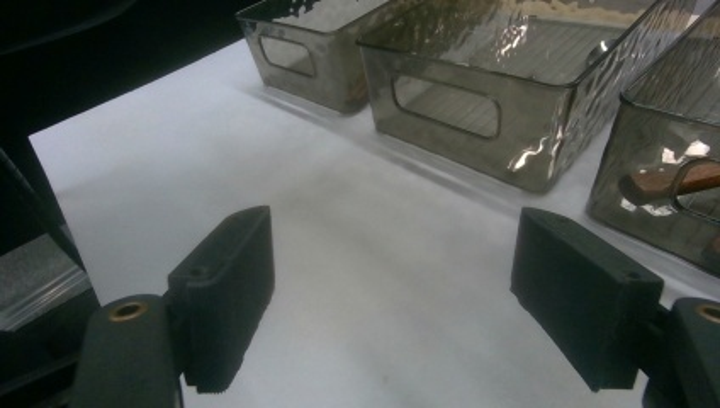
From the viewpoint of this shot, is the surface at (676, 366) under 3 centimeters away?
no
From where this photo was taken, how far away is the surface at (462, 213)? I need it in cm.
23.5 centimeters
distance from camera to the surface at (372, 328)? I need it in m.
0.191 meters
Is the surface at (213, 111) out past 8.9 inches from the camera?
yes
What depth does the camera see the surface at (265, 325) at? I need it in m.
0.204 meters
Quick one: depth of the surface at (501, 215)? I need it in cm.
22.8 centimeters
